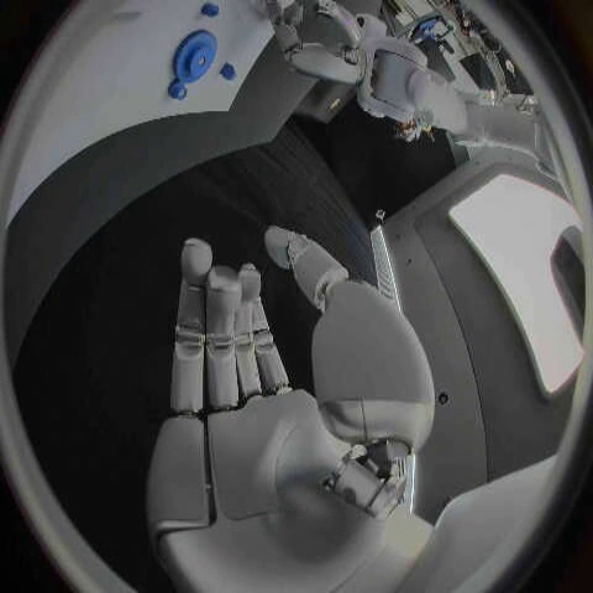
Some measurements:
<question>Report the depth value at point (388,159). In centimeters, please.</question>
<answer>Approximately 223.5 cm.</answer>
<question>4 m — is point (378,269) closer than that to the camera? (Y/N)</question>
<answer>Y.</answer>
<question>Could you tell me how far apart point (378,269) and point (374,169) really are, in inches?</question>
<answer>Approximately 56.5 in.</answer>
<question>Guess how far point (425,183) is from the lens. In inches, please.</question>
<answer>Approximately 87.7 in.</answer>
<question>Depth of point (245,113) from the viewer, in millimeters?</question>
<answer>Approximately 316 mm.</answer>
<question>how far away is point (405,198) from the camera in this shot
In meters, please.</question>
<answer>Approximately 2.533 m.</answer>
